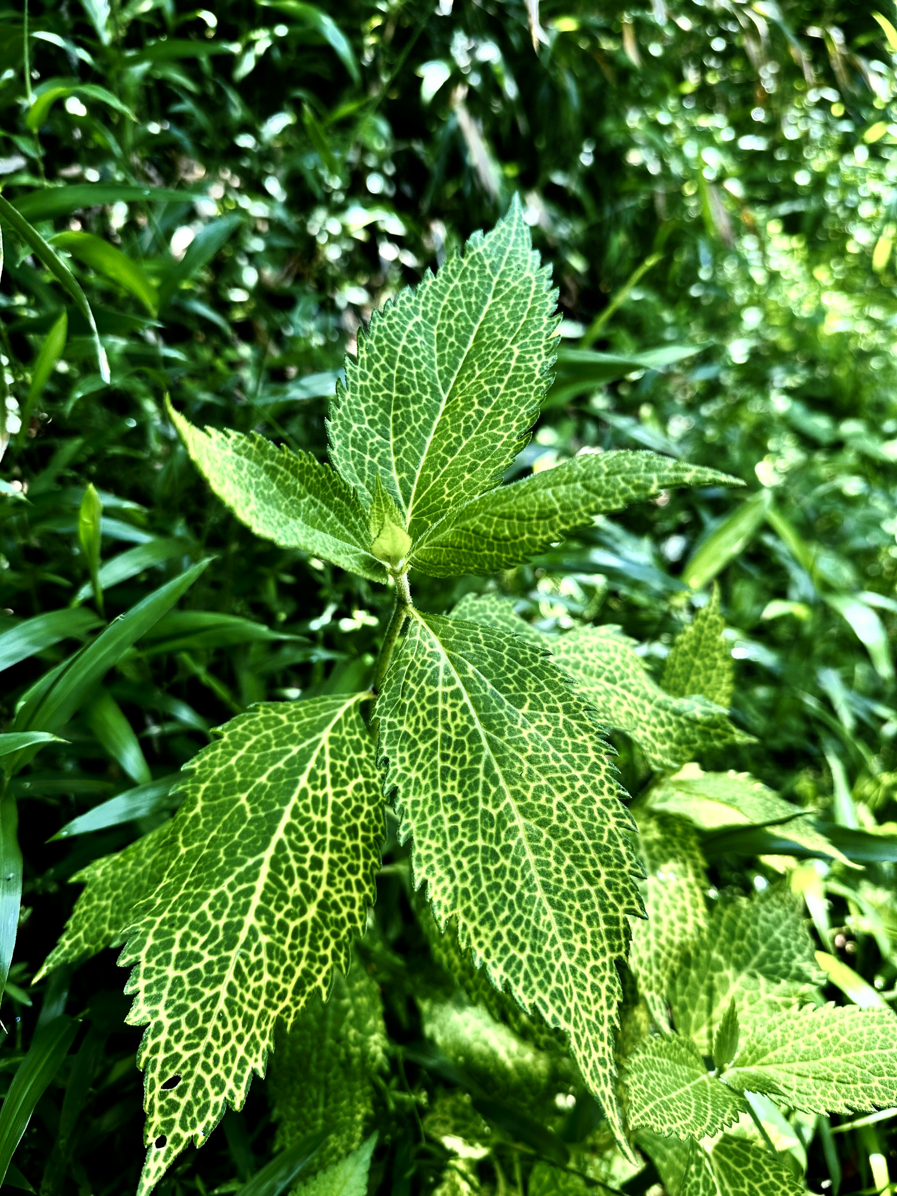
camera proximity the hairy plant stem near [392, 630] vs the young leaf near [516, 823]	young leaf
depth to the grass blade near [99, 658] (cm)	18.8
the hairy plant stem near [392, 630] measured width (cm)	0.3
